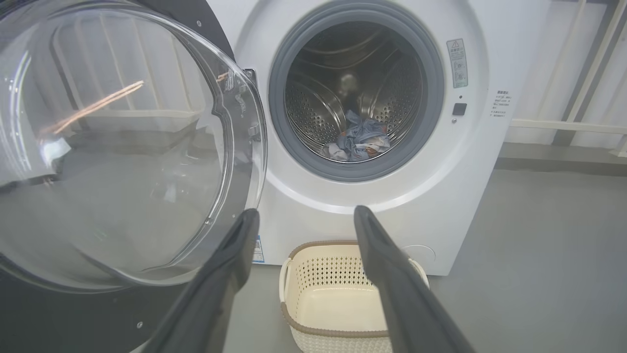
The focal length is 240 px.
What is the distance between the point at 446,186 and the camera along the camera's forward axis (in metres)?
0.50

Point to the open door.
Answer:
(123, 147)

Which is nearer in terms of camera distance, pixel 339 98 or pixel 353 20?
pixel 353 20

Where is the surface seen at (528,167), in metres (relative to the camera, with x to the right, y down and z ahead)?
(1.099, -0.012, 1.183)

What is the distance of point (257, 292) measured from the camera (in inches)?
24.12

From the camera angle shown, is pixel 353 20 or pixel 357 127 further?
pixel 357 127

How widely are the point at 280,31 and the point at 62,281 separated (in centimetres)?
42.5

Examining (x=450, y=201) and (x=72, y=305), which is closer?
(x=72, y=305)

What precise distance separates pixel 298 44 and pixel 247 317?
596 mm

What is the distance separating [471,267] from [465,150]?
1.355ft

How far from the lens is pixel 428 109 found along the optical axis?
444mm

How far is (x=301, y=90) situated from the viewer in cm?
75.4

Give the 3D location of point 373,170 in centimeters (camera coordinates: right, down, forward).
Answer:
(13.1, 0.1, 51.8)

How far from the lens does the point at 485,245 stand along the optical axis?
0.75m

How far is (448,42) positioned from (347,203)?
0.37 meters

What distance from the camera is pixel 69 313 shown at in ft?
0.63

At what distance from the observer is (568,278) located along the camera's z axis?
621 millimetres

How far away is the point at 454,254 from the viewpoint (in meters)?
0.58
